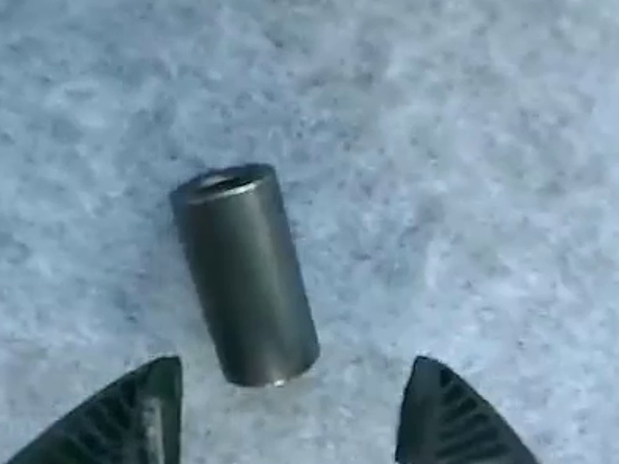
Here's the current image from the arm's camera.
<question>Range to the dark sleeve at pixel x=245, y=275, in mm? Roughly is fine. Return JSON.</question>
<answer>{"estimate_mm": 117}</answer>
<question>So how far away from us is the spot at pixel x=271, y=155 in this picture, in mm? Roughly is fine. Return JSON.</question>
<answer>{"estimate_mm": 122}</answer>
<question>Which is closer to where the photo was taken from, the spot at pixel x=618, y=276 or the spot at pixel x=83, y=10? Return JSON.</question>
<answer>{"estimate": "spot at pixel x=83, y=10"}</answer>
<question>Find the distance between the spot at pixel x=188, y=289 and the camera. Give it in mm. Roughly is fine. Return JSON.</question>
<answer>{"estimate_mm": 129}</answer>
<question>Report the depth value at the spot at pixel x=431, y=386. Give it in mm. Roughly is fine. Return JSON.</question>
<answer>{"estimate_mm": 116}</answer>
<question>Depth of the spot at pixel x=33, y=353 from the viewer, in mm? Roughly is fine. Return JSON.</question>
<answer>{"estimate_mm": 130}</answer>
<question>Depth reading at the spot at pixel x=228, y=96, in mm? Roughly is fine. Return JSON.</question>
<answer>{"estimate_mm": 118}</answer>
